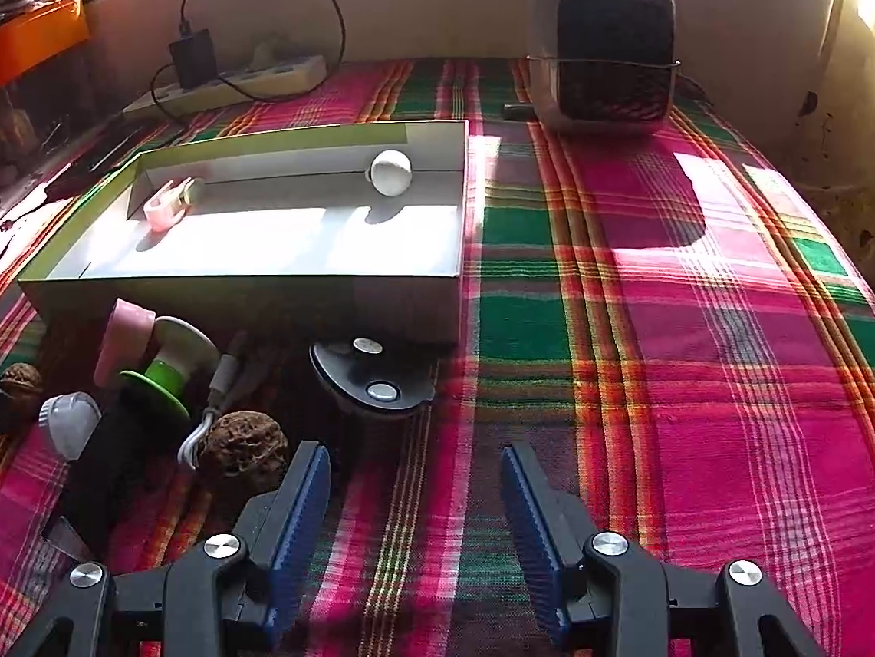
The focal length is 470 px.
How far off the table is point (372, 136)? 28 millimetres
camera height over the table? 142 millimetres
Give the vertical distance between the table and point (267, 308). 18 millimetres
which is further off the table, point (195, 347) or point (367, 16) point (367, 16)
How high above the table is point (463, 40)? 24 millimetres
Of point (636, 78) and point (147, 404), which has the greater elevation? point (636, 78)
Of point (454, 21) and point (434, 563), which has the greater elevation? point (454, 21)
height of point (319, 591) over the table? 0 millimetres
